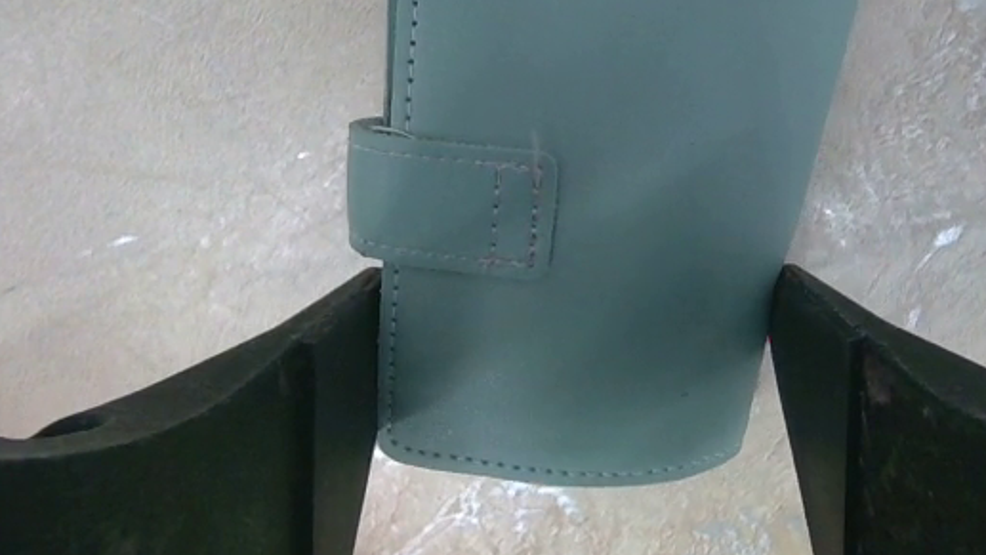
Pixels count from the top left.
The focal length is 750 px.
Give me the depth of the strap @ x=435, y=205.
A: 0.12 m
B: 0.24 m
A

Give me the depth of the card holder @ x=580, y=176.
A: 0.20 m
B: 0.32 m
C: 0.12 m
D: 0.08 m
C

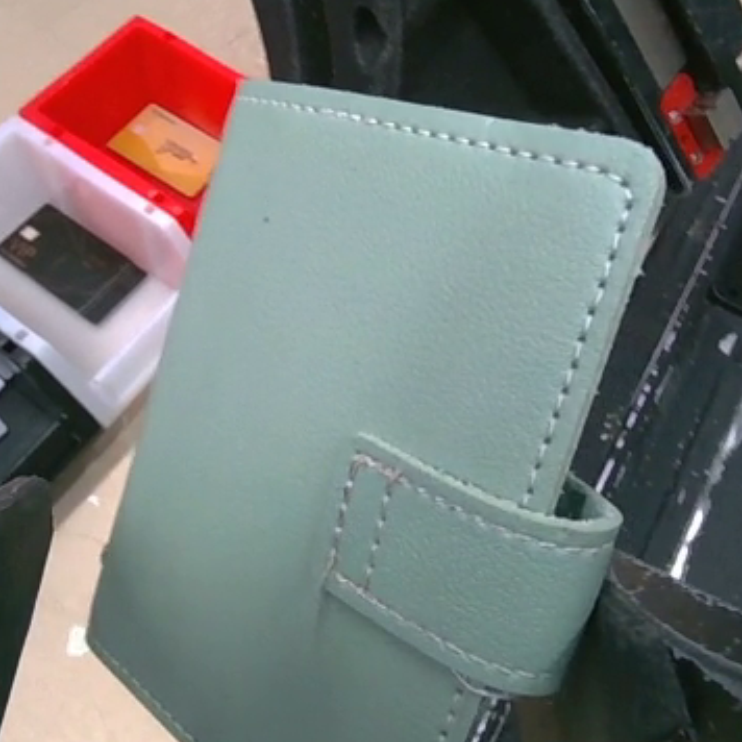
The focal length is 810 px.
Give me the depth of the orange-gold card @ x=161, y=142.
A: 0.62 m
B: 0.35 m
A

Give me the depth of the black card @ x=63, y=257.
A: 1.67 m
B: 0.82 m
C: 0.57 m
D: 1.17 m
C

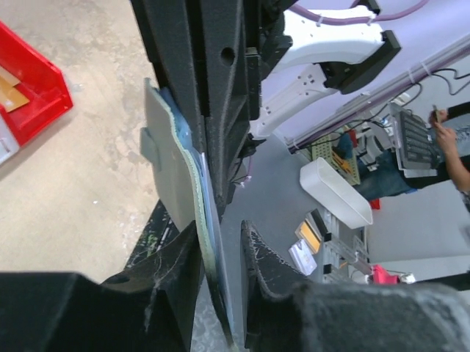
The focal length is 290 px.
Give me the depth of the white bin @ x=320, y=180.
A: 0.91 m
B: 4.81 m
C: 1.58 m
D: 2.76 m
A

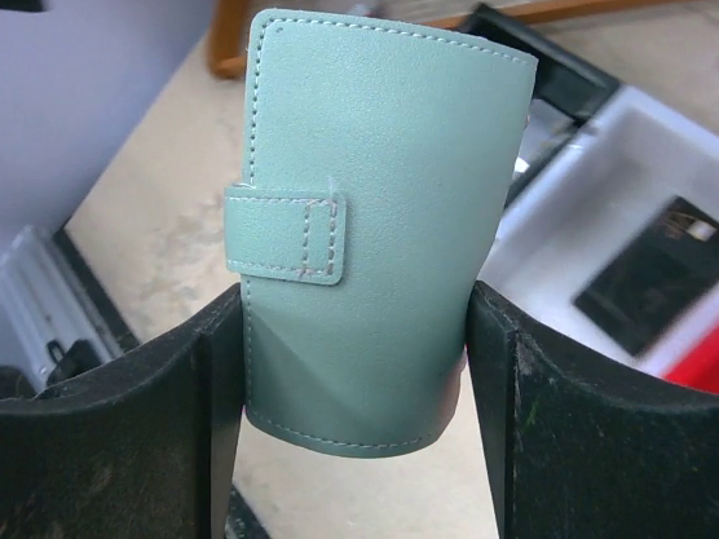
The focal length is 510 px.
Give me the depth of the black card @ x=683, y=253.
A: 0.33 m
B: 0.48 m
A

